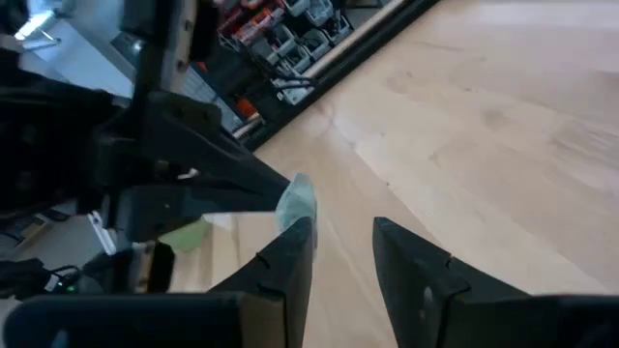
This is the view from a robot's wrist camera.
The straight-line distance between the surface at (421, 208) and the surface at (481, 325) is 226 millimetres.
The straight-line distance between the surface at (355, 66) and the surface at (530, 139) is 362 millimetres.
The straight-line distance between the surface at (482, 268) and the surface at (358, 172) is 171 millimetres.
The z-distance from the camera to the surface at (482, 268) is 203 millimetres.
